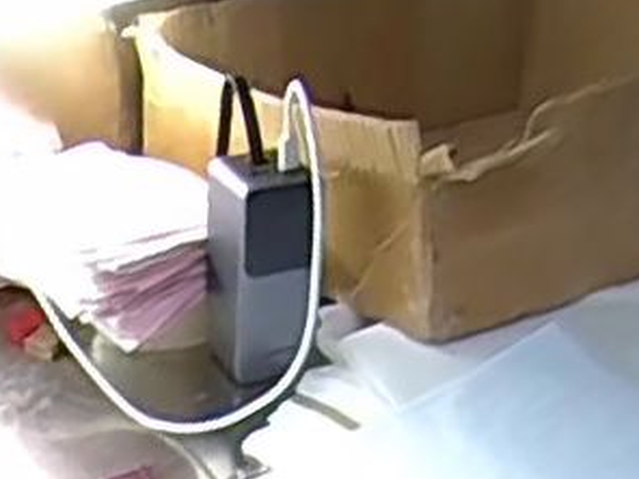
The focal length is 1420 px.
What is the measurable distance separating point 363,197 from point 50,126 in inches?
11.86

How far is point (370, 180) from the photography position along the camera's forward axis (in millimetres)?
855

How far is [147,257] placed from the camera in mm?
823

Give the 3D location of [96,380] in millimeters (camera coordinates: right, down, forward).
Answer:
(-131, 83, 828)

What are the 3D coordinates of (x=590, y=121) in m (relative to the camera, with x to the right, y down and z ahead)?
(0.168, -0.073, 0.877)

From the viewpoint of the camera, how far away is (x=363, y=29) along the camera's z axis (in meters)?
1.203

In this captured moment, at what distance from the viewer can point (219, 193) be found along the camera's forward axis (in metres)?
0.830

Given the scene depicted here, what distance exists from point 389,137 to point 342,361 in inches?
5.42

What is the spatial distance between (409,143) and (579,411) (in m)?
0.182

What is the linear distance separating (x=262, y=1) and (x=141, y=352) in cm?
34.6

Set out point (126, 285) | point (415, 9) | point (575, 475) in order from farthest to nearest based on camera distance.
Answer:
point (415, 9) → point (126, 285) → point (575, 475)

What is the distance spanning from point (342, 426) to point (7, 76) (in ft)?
1.407

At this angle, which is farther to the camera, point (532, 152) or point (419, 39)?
point (419, 39)

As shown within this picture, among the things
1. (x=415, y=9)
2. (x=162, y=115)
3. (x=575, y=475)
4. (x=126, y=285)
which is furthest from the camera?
(x=415, y=9)

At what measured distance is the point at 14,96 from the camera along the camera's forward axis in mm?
1062

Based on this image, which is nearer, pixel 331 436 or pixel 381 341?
pixel 331 436

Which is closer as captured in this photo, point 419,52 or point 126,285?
point 126,285

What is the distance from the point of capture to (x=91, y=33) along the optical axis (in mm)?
1047

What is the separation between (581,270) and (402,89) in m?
0.365

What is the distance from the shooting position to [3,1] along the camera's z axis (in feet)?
3.439

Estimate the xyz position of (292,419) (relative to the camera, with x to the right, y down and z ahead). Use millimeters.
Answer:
(-15, 103, 805)

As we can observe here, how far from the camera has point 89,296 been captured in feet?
2.671

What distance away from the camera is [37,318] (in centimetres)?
85.9
